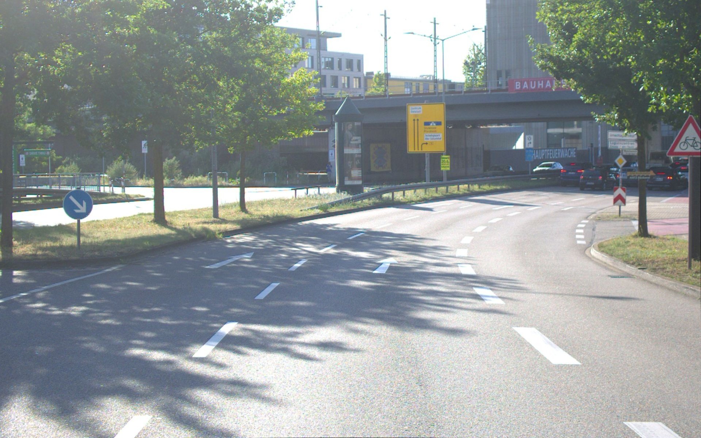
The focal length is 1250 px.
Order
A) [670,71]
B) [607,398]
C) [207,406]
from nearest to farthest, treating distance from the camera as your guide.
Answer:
1. [207,406]
2. [607,398]
3. [670,71]

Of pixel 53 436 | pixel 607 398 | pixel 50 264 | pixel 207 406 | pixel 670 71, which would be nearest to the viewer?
pixel 53 436

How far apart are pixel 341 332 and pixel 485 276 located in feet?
31.4

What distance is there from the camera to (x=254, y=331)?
13.6 meters

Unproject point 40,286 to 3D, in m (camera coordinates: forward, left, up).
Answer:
(18.51, 4.56, -1.06)

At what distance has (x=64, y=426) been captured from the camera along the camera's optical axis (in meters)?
8.12

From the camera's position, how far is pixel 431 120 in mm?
76448

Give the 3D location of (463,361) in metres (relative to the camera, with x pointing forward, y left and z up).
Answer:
(11.53, -1.07, -1.34)

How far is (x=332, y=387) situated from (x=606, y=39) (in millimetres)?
16996

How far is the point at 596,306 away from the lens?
17270 mm

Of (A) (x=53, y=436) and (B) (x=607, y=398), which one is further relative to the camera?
(B) (x=607, y=398)

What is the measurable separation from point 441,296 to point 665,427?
399 inches

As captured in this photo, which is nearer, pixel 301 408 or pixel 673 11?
pixel 301 408

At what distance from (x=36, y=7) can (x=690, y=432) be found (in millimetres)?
18442

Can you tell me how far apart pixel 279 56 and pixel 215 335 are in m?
34.2

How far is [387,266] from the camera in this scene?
24.9 meters

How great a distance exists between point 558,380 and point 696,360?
1.98 metres

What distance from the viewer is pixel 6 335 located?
12725mm

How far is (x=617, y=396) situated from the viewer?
965 centimetres

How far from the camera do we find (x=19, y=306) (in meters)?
15.7

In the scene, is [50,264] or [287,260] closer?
[50,264]

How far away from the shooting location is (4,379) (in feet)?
32.6

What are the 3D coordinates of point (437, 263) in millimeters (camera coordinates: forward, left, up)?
(26085, -1854, -1011)
